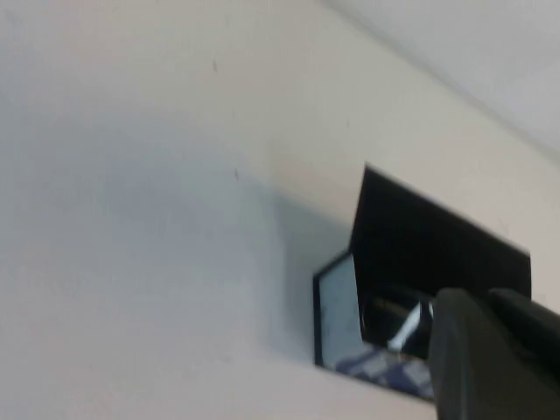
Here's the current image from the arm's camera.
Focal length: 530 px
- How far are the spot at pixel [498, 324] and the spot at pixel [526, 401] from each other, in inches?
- 1 inch
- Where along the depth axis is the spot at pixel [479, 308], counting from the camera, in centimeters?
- 10 centimeters
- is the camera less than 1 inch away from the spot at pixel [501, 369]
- no
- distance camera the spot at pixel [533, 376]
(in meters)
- 0.08 meters
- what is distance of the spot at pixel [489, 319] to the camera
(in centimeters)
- 10 centimeters
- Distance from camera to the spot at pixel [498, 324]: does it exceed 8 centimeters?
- yes
